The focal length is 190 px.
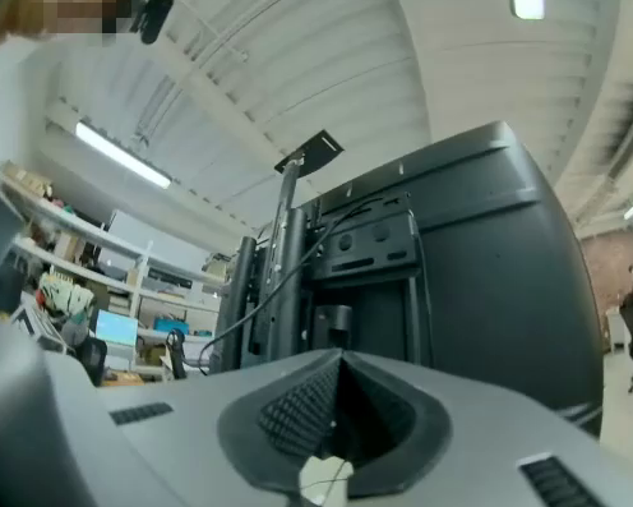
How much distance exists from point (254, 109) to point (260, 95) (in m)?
0.159

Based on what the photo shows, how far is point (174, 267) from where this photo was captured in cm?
229.4

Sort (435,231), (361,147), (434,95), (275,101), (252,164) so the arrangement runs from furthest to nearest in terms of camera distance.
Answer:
1. (252,164)
2. (361,147)
3. (275,101)
4. (434,95)
5. (435,231)

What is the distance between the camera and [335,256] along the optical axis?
331 millimetres

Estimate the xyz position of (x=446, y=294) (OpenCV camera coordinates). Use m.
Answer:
(0.201, 0.066, 0.258)

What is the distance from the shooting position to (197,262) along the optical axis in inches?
130.04

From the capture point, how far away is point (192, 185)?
248.5 cm

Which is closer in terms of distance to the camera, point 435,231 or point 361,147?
point 435,231

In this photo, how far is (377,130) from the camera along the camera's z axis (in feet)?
5.194

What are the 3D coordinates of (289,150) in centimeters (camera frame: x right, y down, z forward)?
(-31.3, -110.3, 192.4)

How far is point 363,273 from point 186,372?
2.346 m

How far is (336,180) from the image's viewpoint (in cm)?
228.7

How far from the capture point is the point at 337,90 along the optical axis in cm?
128.2

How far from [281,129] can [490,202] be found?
1941mm

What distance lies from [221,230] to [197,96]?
2.457 m

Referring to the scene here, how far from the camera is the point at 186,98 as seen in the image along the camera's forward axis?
1322 mm

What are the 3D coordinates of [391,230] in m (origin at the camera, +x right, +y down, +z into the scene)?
(0.110, -0.034, 0.269)

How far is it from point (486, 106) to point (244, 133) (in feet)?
7.308

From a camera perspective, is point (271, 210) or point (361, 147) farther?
point (271, 210)

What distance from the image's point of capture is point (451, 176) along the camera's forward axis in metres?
0.314

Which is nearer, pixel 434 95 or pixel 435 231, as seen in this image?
pixel 435 231

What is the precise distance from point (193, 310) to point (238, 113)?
8.720 feet

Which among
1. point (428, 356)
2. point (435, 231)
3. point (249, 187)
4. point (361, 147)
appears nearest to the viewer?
point (428, 356)
